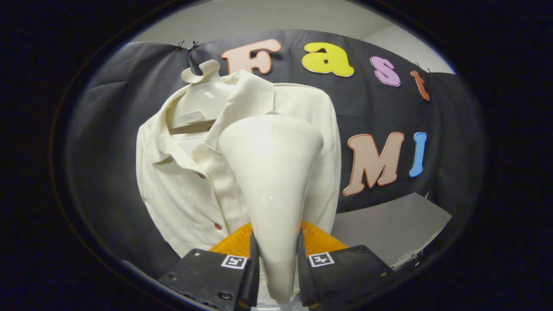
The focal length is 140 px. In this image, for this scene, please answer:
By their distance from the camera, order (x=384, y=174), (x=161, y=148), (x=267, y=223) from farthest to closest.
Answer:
(x=384, y=174) → (x=161, y=148) → (x=267, y=223)

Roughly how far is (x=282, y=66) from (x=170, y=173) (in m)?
0.57

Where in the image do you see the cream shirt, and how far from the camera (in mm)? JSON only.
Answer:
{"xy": [181, 190], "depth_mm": 179}

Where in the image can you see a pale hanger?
(211, 95)

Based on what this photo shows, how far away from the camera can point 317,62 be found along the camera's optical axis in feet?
1.42

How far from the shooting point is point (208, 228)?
0.18 meters

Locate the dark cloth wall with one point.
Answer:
(108, 107)

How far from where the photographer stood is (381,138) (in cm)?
50.5

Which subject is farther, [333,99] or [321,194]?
[333,99]

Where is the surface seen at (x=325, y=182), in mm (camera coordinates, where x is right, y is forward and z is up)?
(60, 176, -35)

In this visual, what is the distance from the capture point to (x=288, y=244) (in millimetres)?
89

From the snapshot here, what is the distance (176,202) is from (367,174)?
27.22 inches

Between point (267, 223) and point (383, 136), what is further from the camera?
point (383, 136)

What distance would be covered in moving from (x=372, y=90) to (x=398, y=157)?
402 millimetres

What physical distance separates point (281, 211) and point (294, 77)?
21.79 inches

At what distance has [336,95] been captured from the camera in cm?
47.2

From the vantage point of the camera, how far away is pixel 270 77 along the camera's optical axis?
46.2cm

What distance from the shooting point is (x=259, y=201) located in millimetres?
97

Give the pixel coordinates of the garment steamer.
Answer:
[272,190]

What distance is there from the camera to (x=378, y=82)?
434 millimetres

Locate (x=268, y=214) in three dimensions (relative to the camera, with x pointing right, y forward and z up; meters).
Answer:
(-0.009, 0.094, -0.046)
